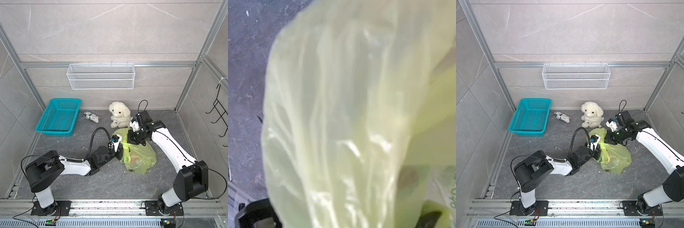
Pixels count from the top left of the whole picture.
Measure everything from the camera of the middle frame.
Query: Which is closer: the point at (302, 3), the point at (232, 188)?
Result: the point at (302, 3)
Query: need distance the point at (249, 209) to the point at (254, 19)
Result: 42.9 cm
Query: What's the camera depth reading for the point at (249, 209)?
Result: 16.2 cm
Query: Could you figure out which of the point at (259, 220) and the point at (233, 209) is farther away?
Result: the point at (233, 209)
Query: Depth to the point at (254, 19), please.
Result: 52.2 cm
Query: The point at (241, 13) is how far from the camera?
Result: 55.2 cm
